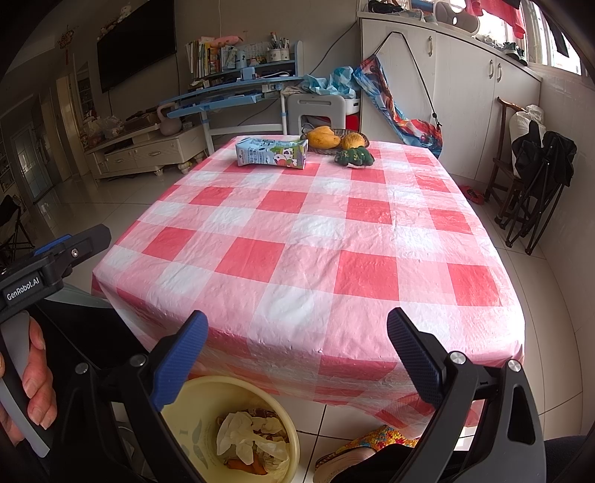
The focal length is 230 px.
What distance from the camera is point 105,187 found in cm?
161.8

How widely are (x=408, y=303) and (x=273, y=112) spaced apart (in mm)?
1554

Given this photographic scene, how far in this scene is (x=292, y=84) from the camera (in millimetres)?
1099

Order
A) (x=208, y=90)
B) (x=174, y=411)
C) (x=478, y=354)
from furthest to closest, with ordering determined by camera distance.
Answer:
(x=208, y=90), (x=174, y=411), (x=478, y=354)

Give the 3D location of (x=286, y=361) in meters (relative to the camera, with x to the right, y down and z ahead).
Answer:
(-0.009, 0.088, 0.165)

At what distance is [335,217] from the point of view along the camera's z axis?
267 millimetres

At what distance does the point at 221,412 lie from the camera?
1.190 feet

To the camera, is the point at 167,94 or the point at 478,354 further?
the point at 167,94

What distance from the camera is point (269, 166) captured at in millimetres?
389

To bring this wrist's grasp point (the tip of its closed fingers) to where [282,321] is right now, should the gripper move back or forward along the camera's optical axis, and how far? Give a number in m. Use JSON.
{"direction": "forward", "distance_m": 0.040}

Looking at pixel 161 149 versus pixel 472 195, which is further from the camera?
pixel 161 149

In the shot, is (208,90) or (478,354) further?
(208,90)

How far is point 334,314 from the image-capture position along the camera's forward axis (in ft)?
0.56

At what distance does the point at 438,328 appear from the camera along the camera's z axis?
0.490 feet

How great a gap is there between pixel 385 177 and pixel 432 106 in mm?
1045

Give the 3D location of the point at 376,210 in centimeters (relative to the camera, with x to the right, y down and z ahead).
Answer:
(10.1, -4.9, 27.6)

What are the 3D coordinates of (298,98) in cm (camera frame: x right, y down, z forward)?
(0.3, -84.4, 108.1)

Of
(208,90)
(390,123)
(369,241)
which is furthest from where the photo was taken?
(390,123)

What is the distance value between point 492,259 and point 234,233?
304 millimetres

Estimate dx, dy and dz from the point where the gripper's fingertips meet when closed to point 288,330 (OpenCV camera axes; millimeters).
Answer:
(-8, 24, 34)

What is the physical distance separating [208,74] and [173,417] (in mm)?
1748

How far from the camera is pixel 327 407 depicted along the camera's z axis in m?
0.45

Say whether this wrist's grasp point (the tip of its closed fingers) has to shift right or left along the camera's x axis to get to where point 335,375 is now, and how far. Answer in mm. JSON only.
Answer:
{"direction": "right", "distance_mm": 30}

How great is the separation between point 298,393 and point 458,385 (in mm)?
264

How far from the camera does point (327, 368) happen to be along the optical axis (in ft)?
0.52

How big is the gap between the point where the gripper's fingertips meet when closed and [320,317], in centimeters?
4.6

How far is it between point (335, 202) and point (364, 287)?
0.459ft
